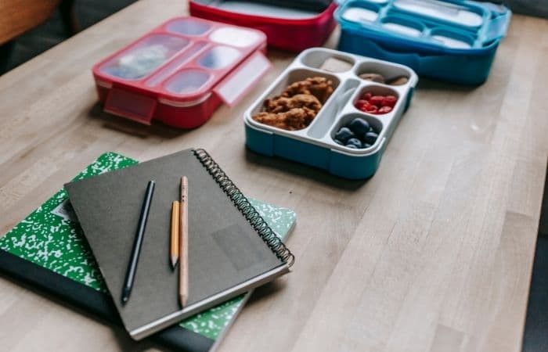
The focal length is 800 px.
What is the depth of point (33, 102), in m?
1.085
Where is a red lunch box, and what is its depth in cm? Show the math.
Pixel: (181, 72)
Edge pixels: (98, 92), (265, 50)
Size in pixels = √((265 − 98)² + (92 − 50)²) = 172 px
Physical size ≈ 23.1 cm
Depth = focal length × physical size / size in pixels = 800 × 23.1 / 172 = 107.4 cm
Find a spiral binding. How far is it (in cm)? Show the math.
Pixel: (246, 208)
Edge pixels: (197, 149), (291, 264)
Size in pixels = √((291 − 197)² + (264 − 149)²) = 149 px
Physical size ≈ 16.3 cm
Depth = focal length × physical size / size in pixels = 800 × 16.3 / 149 = 87.5 cm
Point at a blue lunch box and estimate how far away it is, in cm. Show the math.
Pixel: (333, 113)
Edge pixels: (248, 146), (417, 79)
Size in pixels = √((417 − 248)² + (146 − 79)²) = 182 px
Physical size ≈ 22.3 cm
Depth = focal length × physical size / size in pixels = 800 × 22.3 / 182 = 98.0 cm
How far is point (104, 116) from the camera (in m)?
1.060
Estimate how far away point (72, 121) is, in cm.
105.0
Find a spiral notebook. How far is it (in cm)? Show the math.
Pixel: (210, 238)
Edge pixels: (74, 210), (287, 268)
Size in pixels = √((287 − 74)² + (268 − 210)²) = 221 px
Physical size ≈ 23.1 cm
Depth = focal length × physical size / size in pixels = 800 × 23.1 / 221 = 83.6 cm
